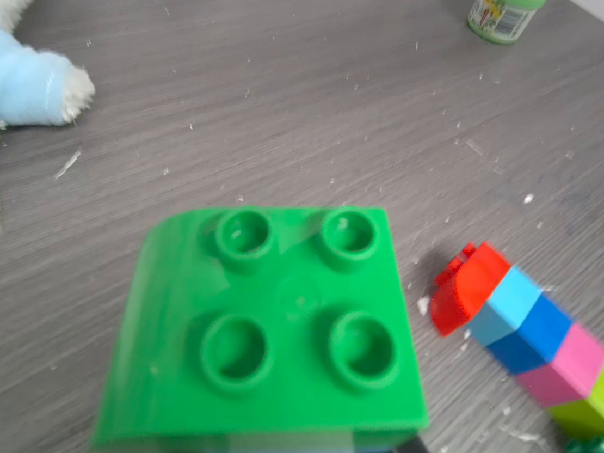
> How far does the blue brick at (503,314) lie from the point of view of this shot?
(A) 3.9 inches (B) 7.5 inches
(B)
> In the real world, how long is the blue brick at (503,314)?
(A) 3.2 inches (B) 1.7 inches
(B)
